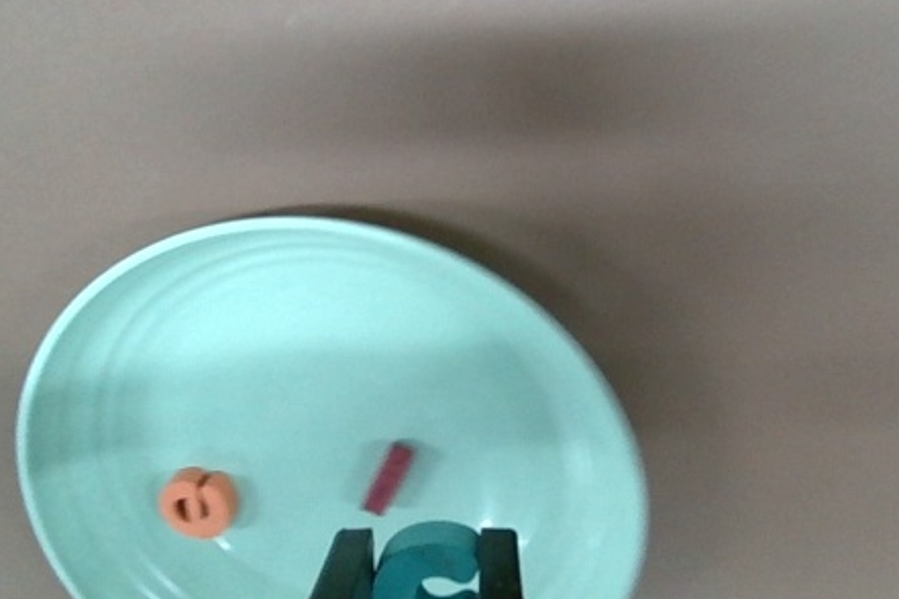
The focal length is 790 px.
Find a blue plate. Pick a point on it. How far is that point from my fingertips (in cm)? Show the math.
Where the fingertips would meet: at (423, 574), depth ≈ 16.4 cm
Blue plate: at (266, 349), depth ≈ 24.9 cm
Forward = object depth - fingertip depth = 24.9 - 16.4 = 8.5 cm
Right of the fingertips ≈ -5.5 cm
Down from the fingertips ≈ -3.9 cm
Straight-line distance = sqrt(forward^2 + right^2 + down^2) = sqrt(8.5^2 + (-5.5)^2 + (-3.9)^2) = 10.8 cm
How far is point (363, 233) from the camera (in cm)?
20.8
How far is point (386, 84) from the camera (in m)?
0.221
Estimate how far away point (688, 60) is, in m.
0.212
